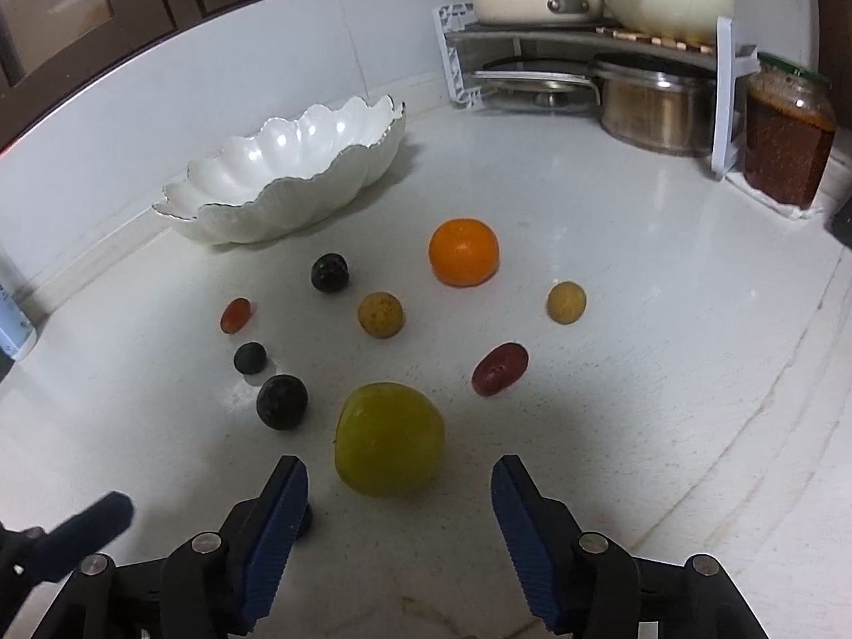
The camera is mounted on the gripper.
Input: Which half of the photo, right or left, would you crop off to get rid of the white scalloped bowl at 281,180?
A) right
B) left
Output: B
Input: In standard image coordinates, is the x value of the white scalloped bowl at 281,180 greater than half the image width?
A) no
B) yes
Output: A
